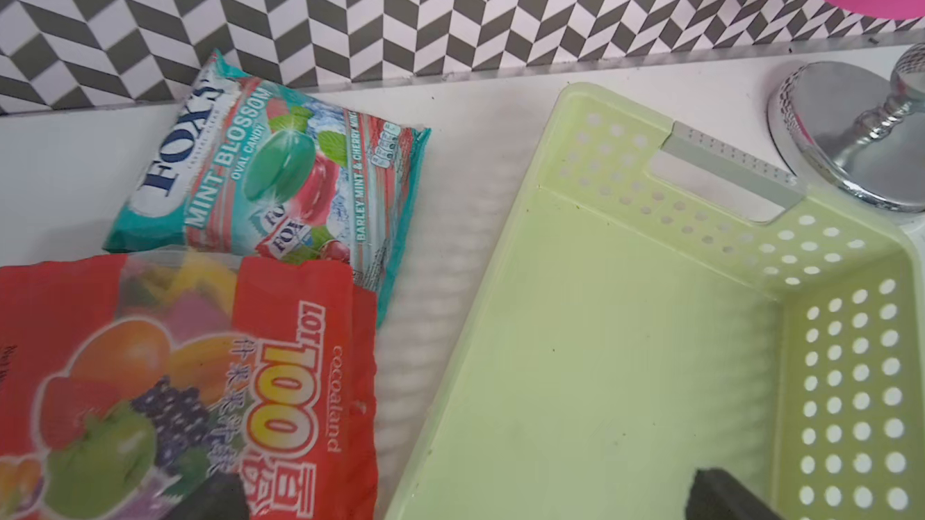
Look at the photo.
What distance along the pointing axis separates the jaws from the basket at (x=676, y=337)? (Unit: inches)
6.8 in.
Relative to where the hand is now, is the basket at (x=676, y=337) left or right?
Right.
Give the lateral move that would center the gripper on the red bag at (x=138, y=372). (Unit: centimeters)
Left: 12.9 cm.
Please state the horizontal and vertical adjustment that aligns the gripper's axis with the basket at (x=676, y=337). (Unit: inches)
Right: 6.0 in; down: 4.6 in.
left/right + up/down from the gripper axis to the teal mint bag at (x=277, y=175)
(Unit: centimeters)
Left: 10.0 cm; down: 2.5 cm.
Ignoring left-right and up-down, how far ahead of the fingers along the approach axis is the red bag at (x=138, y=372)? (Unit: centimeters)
8.7 cm.
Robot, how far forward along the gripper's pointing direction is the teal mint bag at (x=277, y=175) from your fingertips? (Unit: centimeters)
20.7 cm.
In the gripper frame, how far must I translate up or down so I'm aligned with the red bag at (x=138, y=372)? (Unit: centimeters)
Down: 6.0 cm.
